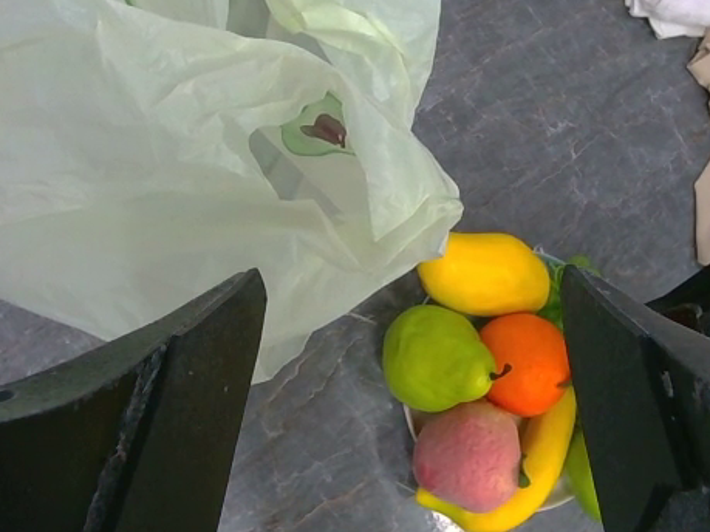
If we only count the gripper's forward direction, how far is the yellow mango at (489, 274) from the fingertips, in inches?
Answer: 6.5 inches forward.
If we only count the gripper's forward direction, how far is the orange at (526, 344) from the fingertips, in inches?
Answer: 4.8 inches forward.
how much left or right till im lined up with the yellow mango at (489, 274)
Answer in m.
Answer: Estimate: 0.055 meters right.
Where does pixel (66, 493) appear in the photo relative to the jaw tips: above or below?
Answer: Pixel (66, 493) appears below the jaw tips in the photo.
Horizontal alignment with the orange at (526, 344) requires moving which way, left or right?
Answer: It's right for the orange at (526, 344).
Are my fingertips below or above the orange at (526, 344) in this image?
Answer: In the image, the fingertips are above the orange at (526, 344).
